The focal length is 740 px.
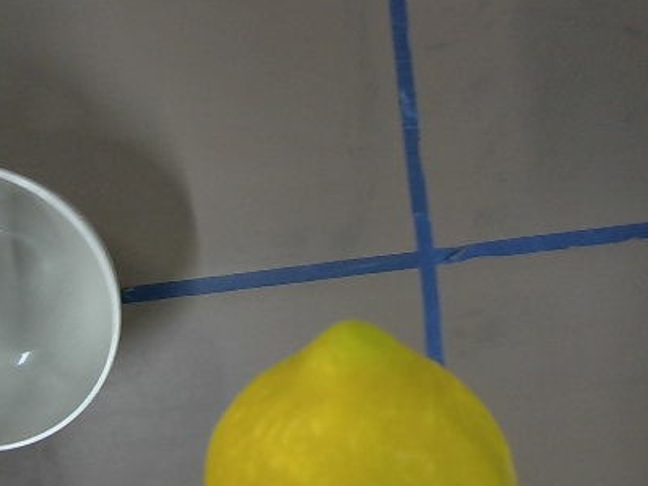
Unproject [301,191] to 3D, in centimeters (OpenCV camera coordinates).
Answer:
(-1.3, -3.0, 43.3)

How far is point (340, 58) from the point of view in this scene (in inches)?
16.71

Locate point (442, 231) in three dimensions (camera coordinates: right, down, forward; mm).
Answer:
(69, -7, 440)

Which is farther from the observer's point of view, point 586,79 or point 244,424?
point 586,79

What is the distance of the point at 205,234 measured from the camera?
0.434 meters

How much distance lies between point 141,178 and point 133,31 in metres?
0.082

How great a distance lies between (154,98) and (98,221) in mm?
78

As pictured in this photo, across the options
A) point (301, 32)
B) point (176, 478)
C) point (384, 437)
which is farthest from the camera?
point (176, 478)

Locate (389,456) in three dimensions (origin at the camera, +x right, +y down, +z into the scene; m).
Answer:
(0.011, 0.037, 0.129)

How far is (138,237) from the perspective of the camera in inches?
17.01

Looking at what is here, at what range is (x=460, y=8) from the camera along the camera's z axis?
424 millimetres

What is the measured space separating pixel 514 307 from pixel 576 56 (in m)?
0.148

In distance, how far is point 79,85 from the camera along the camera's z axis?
0.419 metres

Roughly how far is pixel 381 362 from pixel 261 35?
12.32 inches

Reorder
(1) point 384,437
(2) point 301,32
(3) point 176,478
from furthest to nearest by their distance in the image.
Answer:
(3) point 176,478
(2) point 301,32
(1) point 384,437

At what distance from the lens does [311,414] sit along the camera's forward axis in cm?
13.4

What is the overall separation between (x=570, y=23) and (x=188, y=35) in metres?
0.214

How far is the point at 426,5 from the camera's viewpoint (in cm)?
42.3

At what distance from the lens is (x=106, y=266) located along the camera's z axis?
365 mm

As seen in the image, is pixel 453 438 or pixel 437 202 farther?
pixel 437 202

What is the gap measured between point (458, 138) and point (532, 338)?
0.419ft

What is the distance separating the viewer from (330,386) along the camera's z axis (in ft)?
0.453

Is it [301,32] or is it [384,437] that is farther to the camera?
[301,32]
